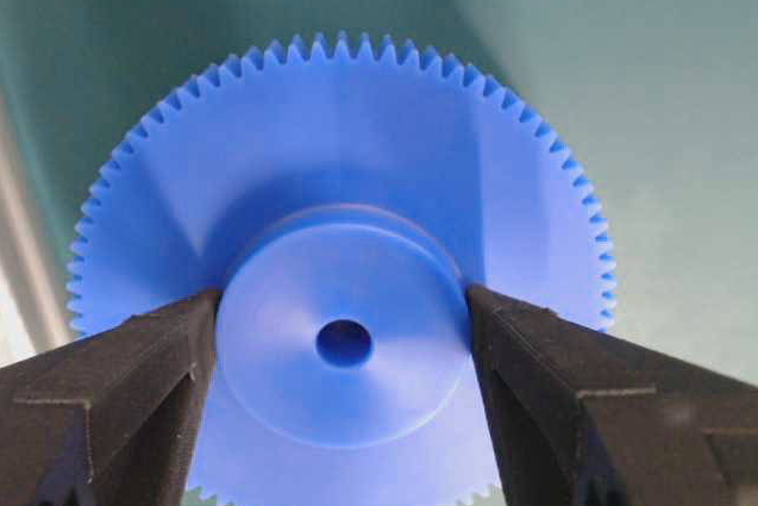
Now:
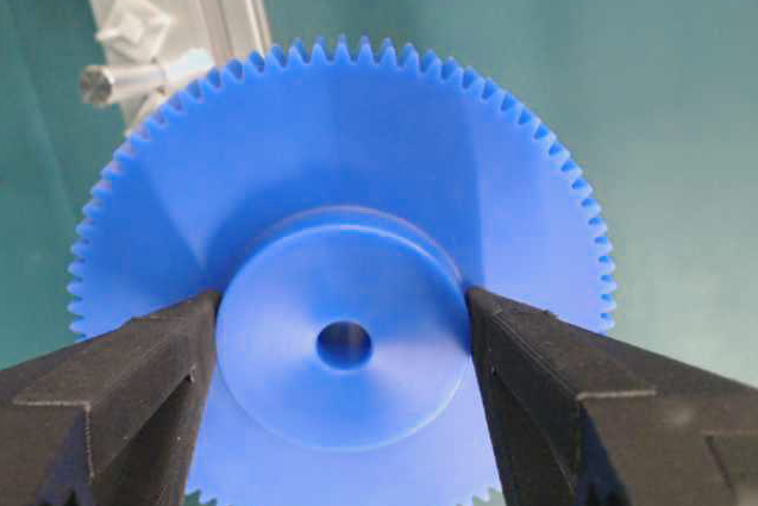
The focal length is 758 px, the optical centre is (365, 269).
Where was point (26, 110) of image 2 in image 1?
out of view
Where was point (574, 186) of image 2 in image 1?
moved
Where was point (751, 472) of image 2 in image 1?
on the gripper
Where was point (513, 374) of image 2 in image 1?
on the gripper
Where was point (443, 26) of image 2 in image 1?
out of view
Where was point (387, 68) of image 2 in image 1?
moved
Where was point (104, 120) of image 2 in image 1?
out of view
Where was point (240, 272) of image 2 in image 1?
moved
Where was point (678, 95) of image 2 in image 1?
out of view
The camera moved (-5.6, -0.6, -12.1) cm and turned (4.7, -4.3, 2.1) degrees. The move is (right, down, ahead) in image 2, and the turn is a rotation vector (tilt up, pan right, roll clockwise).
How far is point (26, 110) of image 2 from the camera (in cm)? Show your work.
In image 1: out of view, so can't triangulate
Depth by eye ≈ 34.2 cm
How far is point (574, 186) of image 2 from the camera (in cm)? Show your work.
In image 1: it moved, so can't triangulate
Depth by eye ≈ 16.3 cm
